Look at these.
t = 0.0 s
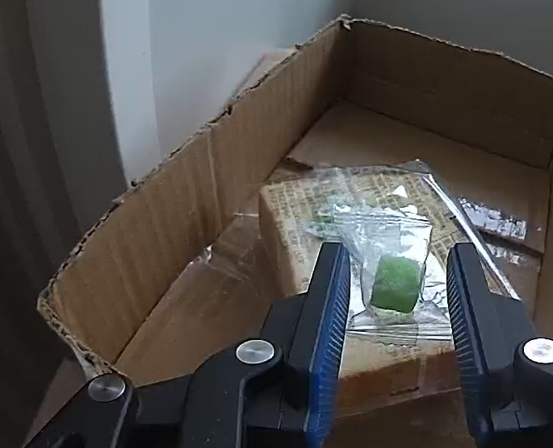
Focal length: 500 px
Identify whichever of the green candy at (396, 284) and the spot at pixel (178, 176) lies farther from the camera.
spot at pixel (178, 176)
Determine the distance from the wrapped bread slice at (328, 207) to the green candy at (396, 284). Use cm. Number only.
9.2
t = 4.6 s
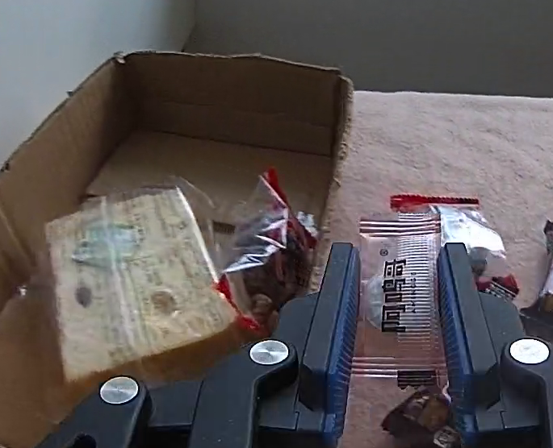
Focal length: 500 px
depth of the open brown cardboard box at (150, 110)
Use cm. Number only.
34.8
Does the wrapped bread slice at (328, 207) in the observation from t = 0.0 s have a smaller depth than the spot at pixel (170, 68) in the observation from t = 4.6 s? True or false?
True
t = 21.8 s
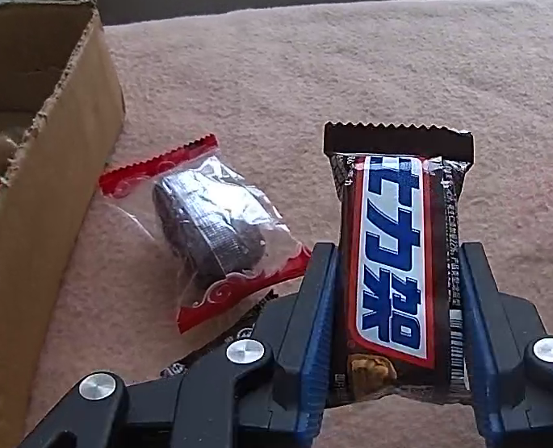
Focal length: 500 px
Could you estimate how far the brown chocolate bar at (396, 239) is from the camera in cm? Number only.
10.9
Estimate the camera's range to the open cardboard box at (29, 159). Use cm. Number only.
15.5
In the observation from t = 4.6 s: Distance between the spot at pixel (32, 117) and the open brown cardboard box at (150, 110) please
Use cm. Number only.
9.4
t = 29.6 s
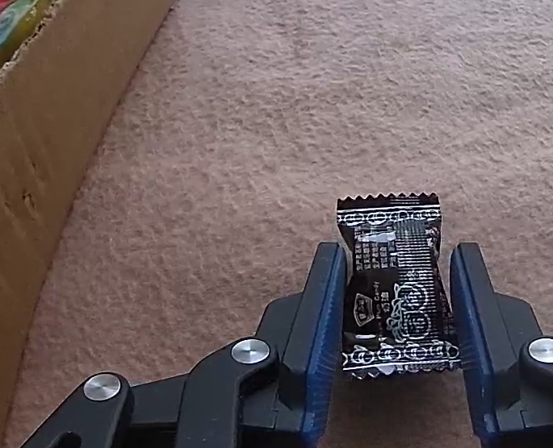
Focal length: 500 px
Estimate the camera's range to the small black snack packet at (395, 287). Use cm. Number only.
11.8
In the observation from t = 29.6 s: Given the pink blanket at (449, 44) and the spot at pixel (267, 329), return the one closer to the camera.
spot at pixel (267, 329)
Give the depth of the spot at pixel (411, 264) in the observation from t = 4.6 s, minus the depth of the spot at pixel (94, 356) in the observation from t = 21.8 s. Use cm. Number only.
-5.6
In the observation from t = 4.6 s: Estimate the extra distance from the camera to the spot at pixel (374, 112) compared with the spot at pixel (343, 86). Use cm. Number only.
8.1
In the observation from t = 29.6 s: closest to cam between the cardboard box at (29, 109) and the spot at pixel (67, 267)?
cardboard box at (29, 109)
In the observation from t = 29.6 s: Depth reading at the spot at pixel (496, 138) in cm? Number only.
16.1
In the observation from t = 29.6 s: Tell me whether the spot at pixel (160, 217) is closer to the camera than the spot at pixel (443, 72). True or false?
True
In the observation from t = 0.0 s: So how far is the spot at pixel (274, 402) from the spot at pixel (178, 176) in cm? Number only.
12.9
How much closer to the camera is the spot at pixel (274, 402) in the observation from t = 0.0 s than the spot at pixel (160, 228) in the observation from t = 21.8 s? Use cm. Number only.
12.7
